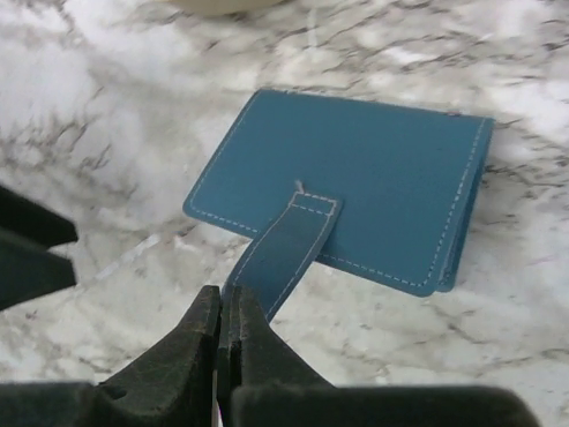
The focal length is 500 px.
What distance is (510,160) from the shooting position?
0.21 metres

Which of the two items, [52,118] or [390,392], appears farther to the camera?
[52,118]

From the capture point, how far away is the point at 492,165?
8.39 inches

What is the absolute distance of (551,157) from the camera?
203 millimetres

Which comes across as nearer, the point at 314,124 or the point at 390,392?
the point at 390,392

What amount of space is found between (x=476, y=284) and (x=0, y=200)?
0.764 ft

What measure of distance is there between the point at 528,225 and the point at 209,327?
6.15 inches

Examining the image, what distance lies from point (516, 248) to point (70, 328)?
0.28m

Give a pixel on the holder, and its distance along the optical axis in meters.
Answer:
(358, 179), 0.195 meters

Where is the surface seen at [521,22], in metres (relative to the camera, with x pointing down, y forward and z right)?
(-0.075, 0.204, 0.092)

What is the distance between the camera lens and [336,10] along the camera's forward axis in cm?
23.6

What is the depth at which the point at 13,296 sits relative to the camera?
0.703 ft

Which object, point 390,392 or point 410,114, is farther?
point 410,114

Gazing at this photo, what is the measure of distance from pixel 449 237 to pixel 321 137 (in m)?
0.07

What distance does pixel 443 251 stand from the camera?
0.558 ft

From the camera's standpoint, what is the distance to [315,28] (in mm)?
241

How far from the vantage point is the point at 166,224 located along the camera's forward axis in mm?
291

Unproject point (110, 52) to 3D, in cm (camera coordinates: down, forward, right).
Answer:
(-9.7, 29.8, -10.5)
